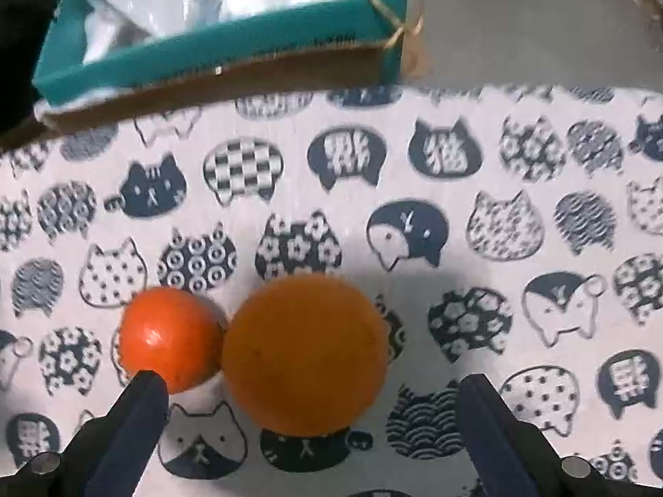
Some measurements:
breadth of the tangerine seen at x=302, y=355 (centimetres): 5.9
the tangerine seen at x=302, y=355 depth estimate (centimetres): 13.9
